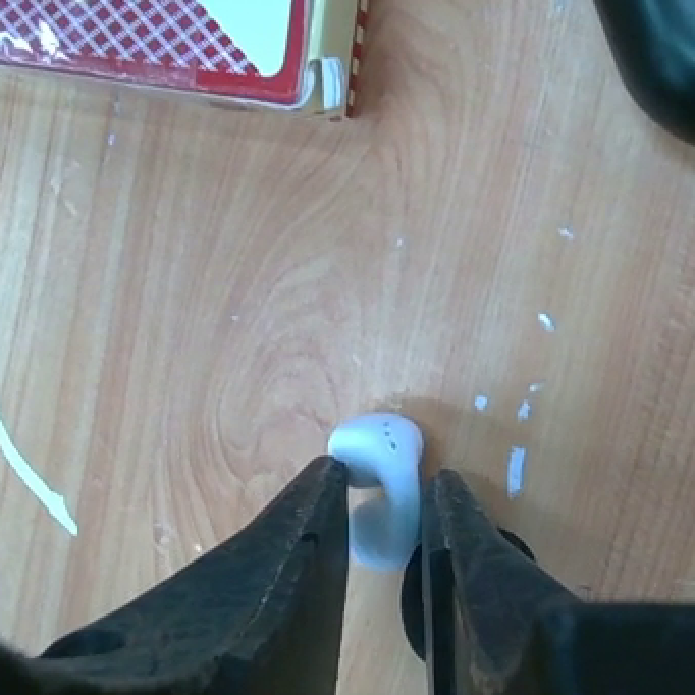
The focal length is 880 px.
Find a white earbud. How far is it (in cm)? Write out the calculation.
Location: (373, 443)
Opposite edges: (376, 414), (376, 567)
Size in pixels = 567 - 414 = 153 px
True size ~ 2.9 cm
Distance = focal length * true size / size in pixels = 880 * 2.9 / 153 = 16.7 cm
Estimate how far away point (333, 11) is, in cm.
13.5
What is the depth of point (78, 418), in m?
0.18
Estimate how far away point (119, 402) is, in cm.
17.7
